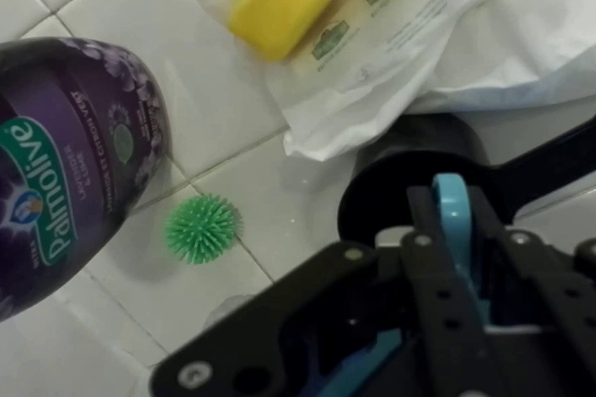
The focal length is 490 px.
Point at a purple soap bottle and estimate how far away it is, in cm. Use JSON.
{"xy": [41, 182], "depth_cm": 18.3}
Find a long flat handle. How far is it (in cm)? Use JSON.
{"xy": [570, 165], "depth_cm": 20.0}
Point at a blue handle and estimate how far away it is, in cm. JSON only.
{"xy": [455, 212], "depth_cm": 15.1}
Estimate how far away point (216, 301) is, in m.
0.334
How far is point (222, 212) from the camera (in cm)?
28.3
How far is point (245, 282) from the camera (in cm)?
32.5
